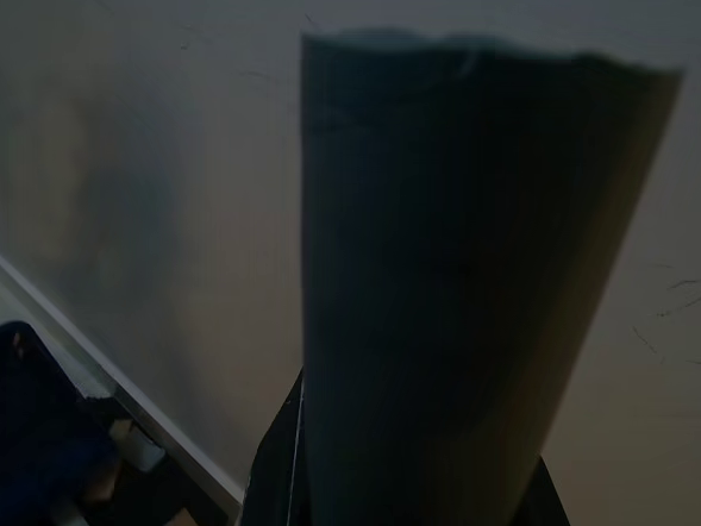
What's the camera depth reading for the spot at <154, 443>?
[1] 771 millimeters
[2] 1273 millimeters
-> [1] 771 millimeters
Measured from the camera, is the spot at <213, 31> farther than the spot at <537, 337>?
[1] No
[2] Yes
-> [2] Yes
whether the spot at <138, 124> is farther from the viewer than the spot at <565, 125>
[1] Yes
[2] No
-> [1] Yes
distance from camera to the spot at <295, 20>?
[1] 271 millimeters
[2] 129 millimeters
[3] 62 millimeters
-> [1] 271 millimeters
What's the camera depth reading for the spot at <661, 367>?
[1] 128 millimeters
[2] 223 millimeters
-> [2] 223 millimeters
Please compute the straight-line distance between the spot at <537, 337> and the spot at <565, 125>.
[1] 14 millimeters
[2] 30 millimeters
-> [2] 30 millimeters
